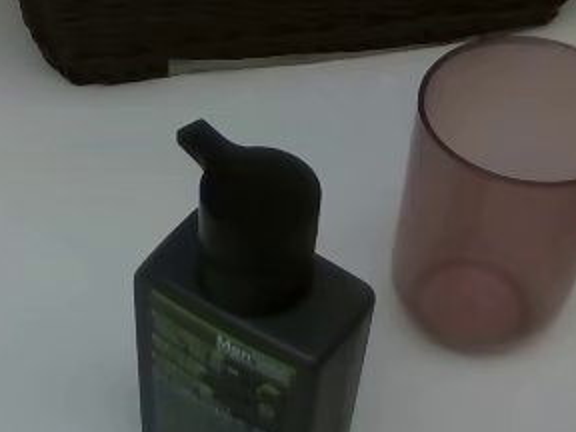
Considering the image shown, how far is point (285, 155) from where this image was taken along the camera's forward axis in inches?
12.56

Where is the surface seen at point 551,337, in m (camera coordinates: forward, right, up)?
(0.459, 0.096, -0.045)

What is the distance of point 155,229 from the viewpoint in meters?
0.487

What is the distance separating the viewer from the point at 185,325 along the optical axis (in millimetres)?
337

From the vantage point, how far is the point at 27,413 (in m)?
0.423

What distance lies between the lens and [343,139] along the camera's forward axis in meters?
0.527

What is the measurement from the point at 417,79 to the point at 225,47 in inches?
3.43

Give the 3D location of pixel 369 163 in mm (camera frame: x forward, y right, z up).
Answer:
(518, 34, 22)

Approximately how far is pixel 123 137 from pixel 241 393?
8.10 inches

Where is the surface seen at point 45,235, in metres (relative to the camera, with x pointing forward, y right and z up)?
(0.482, -0.097, -0.007)

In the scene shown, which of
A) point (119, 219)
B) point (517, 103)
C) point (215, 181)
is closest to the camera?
point (215, 181)

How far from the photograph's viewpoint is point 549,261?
1.322 feet

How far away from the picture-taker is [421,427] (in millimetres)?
429

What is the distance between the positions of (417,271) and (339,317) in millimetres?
108

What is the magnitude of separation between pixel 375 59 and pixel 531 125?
0.499 ft

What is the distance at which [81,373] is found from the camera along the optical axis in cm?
43.6

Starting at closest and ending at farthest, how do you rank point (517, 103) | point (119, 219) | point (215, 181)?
point (215, 181) → point (517, 103) → point (119, 219)

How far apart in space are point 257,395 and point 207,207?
0.204 ft

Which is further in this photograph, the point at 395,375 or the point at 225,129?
the point at 225,129

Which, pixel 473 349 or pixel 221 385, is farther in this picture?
pixel 473 349

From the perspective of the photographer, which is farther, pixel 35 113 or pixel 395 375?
pixel 35 113

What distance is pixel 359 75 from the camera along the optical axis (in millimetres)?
555

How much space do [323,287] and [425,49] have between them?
25.7 cm
